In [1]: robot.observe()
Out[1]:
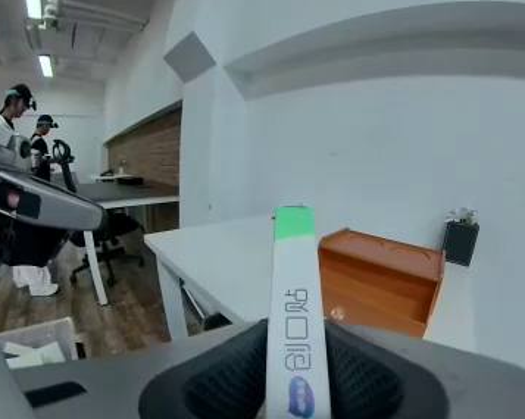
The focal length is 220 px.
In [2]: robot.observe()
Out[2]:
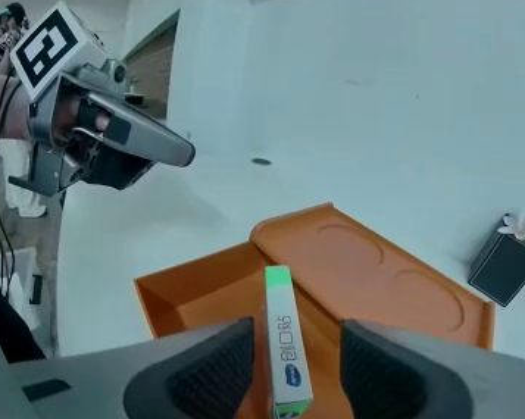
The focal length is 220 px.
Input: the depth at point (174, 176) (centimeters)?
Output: 58.6 cm
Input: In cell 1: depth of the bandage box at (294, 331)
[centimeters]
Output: 8.7 cm
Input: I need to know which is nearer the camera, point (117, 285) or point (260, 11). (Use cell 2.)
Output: point (117, 285)
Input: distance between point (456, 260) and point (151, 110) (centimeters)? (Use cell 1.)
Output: 303.4 cm
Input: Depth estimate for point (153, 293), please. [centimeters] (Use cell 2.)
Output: 22.6 cm
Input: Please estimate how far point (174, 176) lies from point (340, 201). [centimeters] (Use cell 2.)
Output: 48.3 cm
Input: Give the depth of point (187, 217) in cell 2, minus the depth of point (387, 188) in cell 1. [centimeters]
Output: -39.7 cm
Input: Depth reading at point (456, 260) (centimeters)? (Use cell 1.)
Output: 60.1 cm
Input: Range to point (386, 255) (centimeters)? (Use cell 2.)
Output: 28.3 cm
